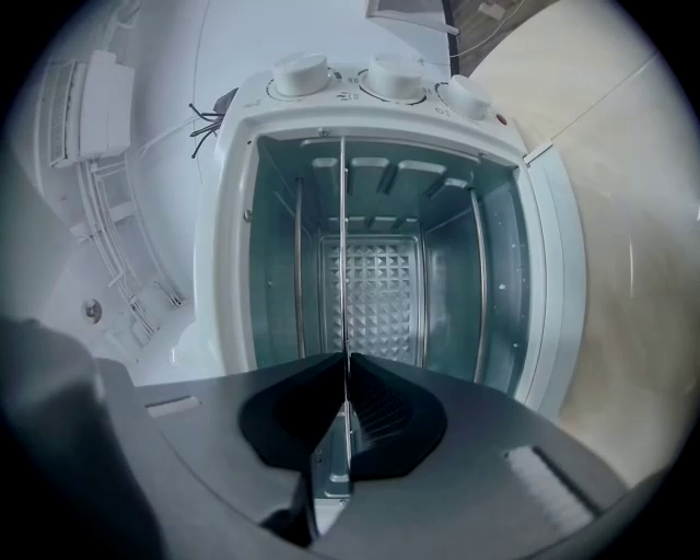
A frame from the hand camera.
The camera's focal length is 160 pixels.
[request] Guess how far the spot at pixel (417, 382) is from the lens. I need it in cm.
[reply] 6.6 centimetres
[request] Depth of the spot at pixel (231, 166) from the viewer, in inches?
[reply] 2.9 inches
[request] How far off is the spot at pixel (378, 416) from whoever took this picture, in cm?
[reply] 7.4 centimetres
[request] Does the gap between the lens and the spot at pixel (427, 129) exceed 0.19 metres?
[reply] No
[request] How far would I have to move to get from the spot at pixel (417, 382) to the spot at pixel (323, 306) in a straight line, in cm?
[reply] 26.7 centimetres
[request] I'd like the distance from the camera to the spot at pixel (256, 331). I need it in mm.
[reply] 89 millimetres
